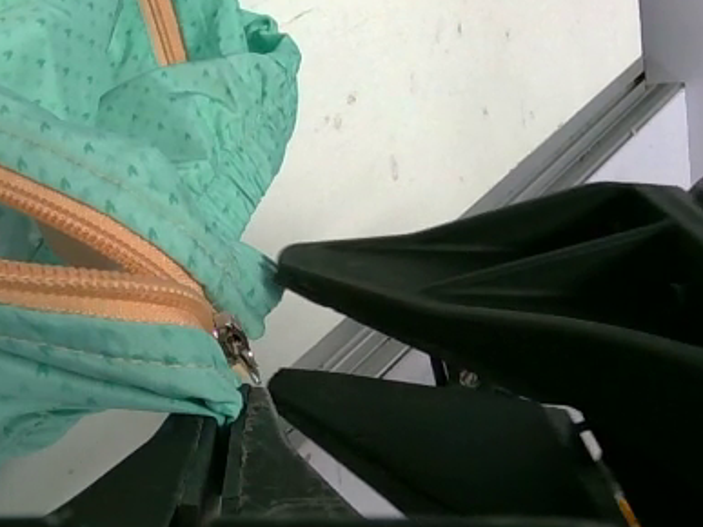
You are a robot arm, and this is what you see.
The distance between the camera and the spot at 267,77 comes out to 28 centimetres.
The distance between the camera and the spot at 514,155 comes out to 50 centimetres.
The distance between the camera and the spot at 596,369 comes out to 11 centimetres.
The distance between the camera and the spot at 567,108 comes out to 54 centimetres.
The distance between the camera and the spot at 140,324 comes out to 12 centimetres.
